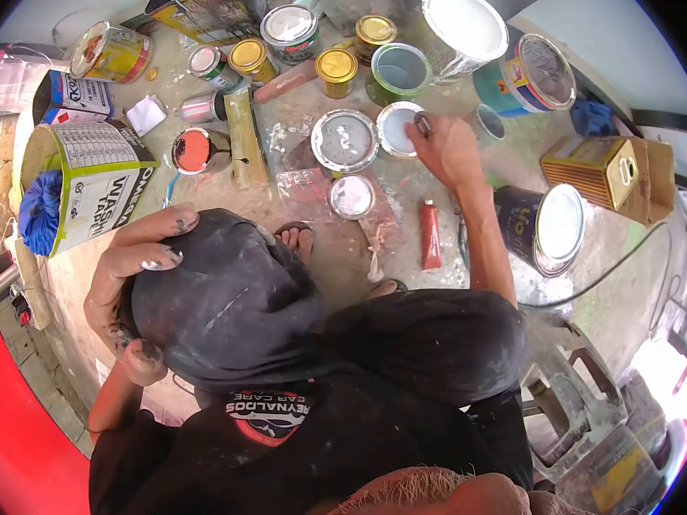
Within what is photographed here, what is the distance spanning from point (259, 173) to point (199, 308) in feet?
1.57

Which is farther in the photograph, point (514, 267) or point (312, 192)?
point (514, 267)

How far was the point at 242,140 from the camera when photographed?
51.7 centimetres

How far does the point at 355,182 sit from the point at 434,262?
0.882ft

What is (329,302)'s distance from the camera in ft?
2.24

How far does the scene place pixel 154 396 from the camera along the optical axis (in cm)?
82.2

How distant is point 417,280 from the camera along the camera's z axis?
65.2cm

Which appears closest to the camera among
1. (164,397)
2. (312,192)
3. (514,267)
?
(312,192)

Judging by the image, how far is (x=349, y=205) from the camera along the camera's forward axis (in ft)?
1.85

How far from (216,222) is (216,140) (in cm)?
38.2

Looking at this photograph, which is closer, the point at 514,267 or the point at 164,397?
the point at 514,267

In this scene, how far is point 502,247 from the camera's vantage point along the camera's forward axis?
31.9 centimetres

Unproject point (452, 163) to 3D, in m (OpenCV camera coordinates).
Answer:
(0.140, -0.120, 0.302)

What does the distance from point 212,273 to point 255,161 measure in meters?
0.47

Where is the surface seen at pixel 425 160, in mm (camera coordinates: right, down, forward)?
(114, -133, 333)

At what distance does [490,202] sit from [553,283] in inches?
25.27

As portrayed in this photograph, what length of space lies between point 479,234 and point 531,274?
20.62 inches

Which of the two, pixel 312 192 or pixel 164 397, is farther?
pixel 164 397

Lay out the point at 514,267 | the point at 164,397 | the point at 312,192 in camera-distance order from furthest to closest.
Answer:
the point at 164,397, the point at 514,267, the point at 312,192

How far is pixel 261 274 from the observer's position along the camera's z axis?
0.583 feet

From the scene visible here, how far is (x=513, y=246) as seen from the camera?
0.49 metres

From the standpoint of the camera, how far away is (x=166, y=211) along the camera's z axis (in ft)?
0.50

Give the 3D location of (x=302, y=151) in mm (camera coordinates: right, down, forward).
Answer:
(-83, -225, 524)
